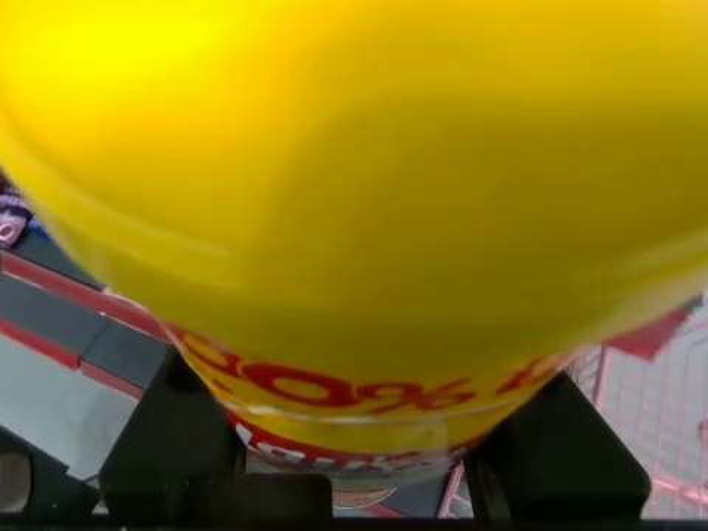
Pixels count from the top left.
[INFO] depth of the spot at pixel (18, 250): 0.807 m
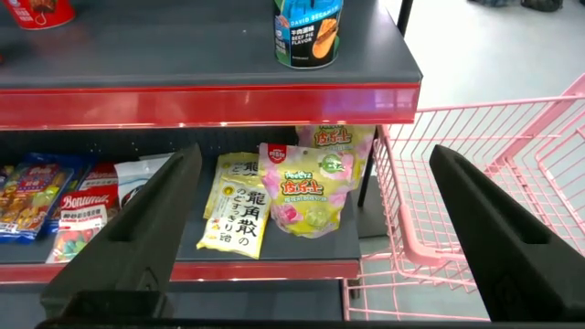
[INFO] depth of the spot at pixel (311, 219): 0.607 m
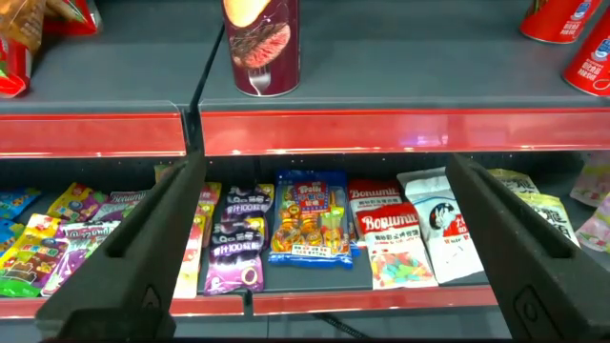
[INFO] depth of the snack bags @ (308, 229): 0.634 m
